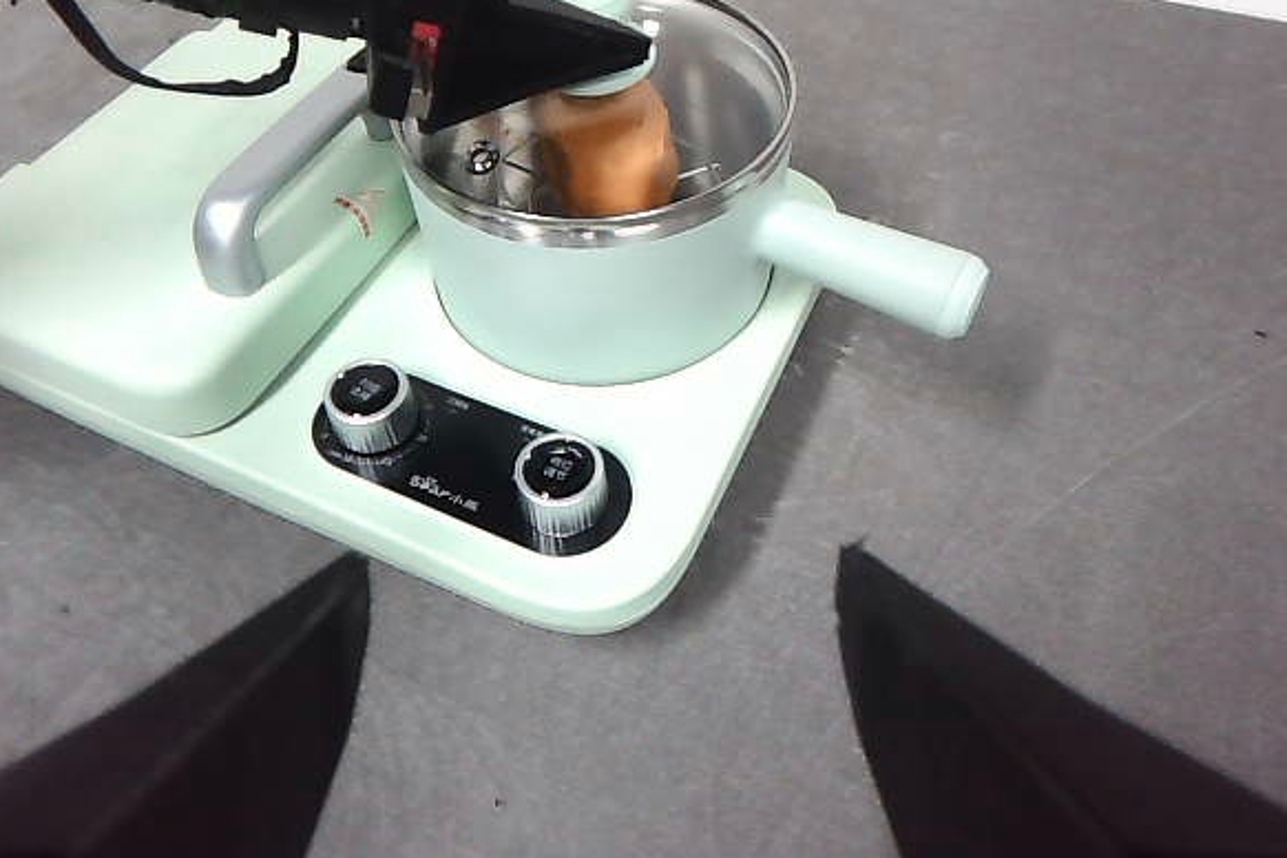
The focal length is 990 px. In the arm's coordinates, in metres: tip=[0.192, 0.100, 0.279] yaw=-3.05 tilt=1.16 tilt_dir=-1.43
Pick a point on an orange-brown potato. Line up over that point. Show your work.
Orange-brown potato: pixel (613, 149)
Spot straight below the gripper: below the image
Gap right in the image: about -0.007 m
Gap up in the image: about 0.256 m
Image right, in the arm's axes = (cos(yaw), sin(yaw)) = (cos(-3.05), sin(-3.05)) = (-0.996, -0.091)
Image up, in the arm's axes = (-sin(yaw), cos(yaw)) = (0.091, -0.996)
Move = gap right * image right + gap up * image up = -0.007 * (-0.996, -0.091) + 0.256 * (0.091, -0.996) = (0.030, -0.254) m
New position = tip + move = (0.192, 0.100) + (0.030, -0.254) = (0.222, -0.154) m
Length of the move = sqrt(0.030^2 + (-0.254)^2) = 0.256 m
Lined up before the move (within 0.02 m)? 0.256 >= 0.02, so no
